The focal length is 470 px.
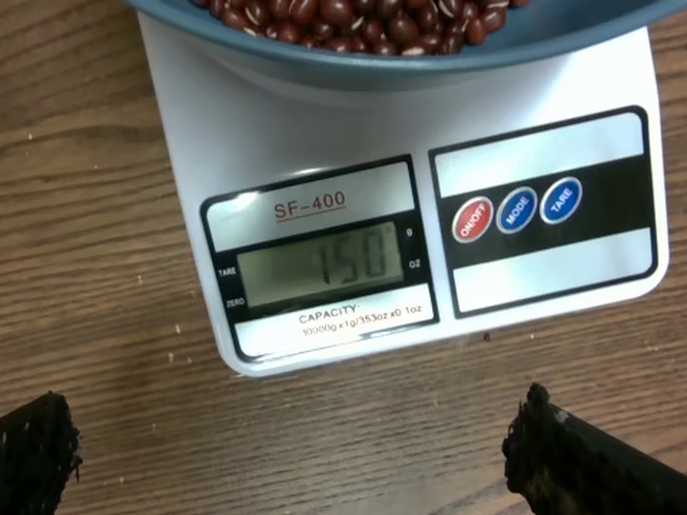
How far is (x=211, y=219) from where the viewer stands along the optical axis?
0.144 m

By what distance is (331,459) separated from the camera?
0.173 m

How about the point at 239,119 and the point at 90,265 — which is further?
the point at 90,265

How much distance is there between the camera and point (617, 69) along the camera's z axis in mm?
150

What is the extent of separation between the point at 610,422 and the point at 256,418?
0.432ft

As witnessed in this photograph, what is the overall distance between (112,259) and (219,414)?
0.069 metres

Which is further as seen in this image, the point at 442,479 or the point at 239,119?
the point at 442,479

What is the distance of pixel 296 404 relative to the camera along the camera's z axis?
6.74 inches

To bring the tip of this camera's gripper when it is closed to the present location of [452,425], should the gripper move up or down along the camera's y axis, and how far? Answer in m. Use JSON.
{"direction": "down", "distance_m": 0.029}

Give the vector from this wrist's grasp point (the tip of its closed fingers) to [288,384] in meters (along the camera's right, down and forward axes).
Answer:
(-0.011, 0.013, 0.076)

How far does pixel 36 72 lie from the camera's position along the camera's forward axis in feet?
0.515

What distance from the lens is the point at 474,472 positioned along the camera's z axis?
0.178 meters

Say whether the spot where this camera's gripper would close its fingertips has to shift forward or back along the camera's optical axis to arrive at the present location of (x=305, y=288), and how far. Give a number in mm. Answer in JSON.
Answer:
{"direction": "forward", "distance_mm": 57}

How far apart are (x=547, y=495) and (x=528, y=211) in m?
0.090

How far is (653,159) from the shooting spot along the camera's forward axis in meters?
0.155

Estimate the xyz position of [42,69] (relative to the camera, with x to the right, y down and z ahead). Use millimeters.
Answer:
(-108, -68, 157)

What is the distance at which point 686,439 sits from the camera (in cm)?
18.3

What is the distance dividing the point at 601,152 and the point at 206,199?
125 millimetres

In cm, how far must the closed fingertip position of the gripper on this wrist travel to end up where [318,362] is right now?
6.2

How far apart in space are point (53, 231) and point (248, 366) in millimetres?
87

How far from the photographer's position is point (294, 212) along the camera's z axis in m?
0.147

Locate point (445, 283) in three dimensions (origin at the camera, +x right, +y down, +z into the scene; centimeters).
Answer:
(3.3, 0.9, 15.6)

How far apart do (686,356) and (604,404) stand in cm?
3.4

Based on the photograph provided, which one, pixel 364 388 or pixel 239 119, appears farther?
pixel 364 388

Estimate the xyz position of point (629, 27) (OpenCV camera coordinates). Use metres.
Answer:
(0.039, -0.032, 0.068)
